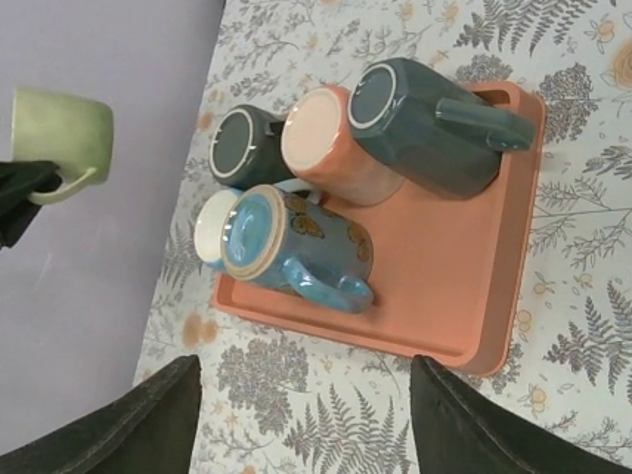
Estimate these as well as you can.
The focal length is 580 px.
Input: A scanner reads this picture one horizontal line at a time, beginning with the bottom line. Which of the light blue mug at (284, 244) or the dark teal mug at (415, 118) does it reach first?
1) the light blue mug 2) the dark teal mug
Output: 1
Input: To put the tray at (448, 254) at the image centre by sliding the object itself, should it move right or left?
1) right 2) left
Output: 2
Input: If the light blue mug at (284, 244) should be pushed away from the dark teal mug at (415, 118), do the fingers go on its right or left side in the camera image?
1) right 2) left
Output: 1
